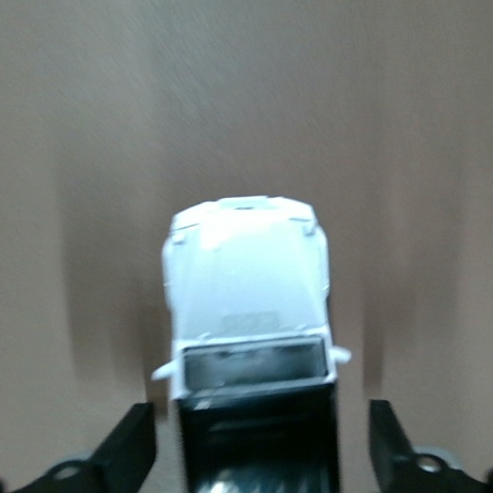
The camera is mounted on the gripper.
jaw alignment to the white jeep toy @ (249, 318) ... Left: 0.00 m; up: 0.05 m.
the white jeep toy @ (249, 318) distance to camera ... 0.12 m.
